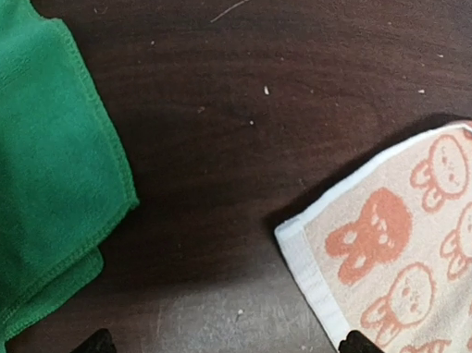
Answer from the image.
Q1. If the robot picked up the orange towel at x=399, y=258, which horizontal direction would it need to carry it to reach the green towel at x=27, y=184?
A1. left

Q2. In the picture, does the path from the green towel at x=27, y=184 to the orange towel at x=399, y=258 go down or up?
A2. down

